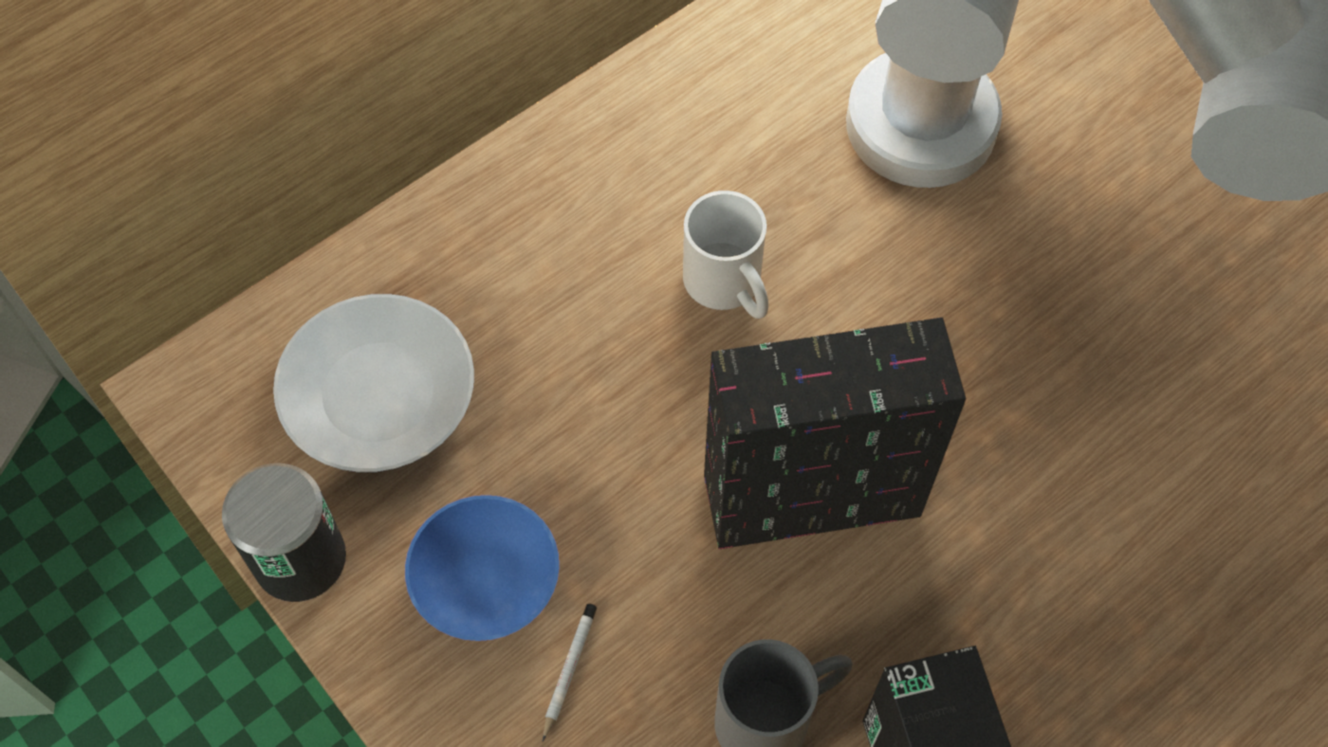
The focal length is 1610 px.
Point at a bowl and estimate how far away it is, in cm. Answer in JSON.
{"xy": [482, 568], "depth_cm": 127.9}
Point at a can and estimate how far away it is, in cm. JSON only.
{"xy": [285, 532], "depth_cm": 118.0}
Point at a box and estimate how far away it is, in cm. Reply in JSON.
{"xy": [828, 430], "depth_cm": 112.0}
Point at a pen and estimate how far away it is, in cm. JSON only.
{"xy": [569, 667], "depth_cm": 123.7}
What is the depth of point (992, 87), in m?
1.458
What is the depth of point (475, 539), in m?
1.289
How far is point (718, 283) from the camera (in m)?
1.354
